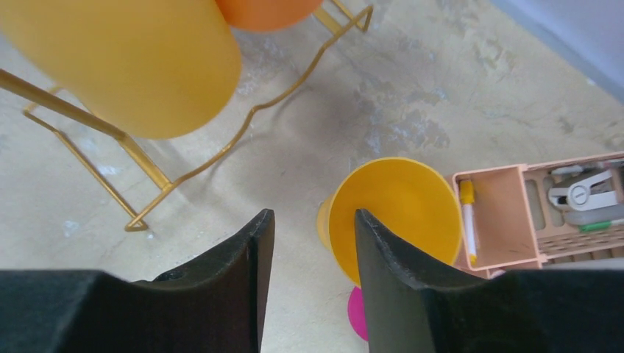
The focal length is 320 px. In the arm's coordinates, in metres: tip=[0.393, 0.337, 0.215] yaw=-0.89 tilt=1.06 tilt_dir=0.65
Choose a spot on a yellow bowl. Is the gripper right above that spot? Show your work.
Yellow bowl: at (395, 187)
Spot straight below the gripper: (307, 225)
Gap right in the picture ≈ 0.055 m
Gap up in the picture ≈ 0.021 m
Picture right, in the arm's axes = (cos(yaw), sin(yaw)) = (cos(-0.89), sin(-0.89)) = (0.629, -0.777)
Picture up, in the arm's axes = (-sin(yaw), cos(yaw)) = (0.777, 0.629)
Move = gap right × picture right + gap up × picture up = 0.055 × (0.629, -0.777) + 0.021 × (0.777, 0.629) = (0.051, -0.030) m
Target = tip + move = (0.393, 0.337) + (0.051, -0.030) = (0.444, 0.307) m
Distance to move = √(0.051² + (-0.030)²) = 0.059 m
Lined up (within 0.02 m)? 0.059 ≥ 0.02, so no
